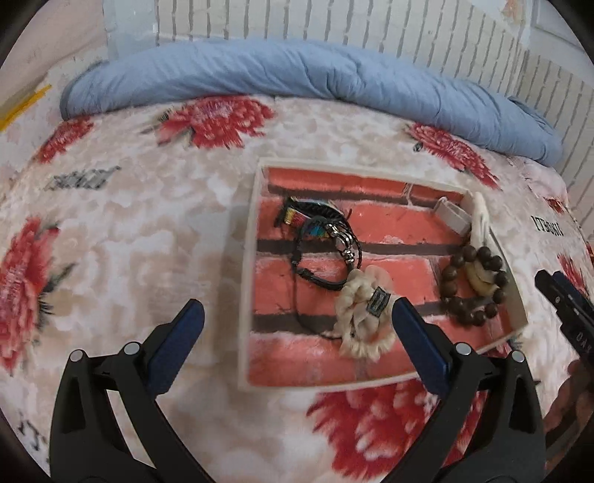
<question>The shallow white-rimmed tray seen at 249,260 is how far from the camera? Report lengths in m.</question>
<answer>Estimated at 0.183 m.</answer>
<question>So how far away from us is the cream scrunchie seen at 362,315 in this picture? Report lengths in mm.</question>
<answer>About 178 mm.</answer>
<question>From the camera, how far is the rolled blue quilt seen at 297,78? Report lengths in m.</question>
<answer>The rolled blue quilt seen at 297,78 sits about 0.467 m away.</answer>
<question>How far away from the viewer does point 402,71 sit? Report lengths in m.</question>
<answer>I'd estimate 0.494 m.</answer>
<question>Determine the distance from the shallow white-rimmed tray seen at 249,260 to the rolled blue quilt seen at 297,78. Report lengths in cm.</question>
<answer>Roughly 49.8 cm in a straight line.</answer>
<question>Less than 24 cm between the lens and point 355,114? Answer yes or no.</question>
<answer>No.</answer>
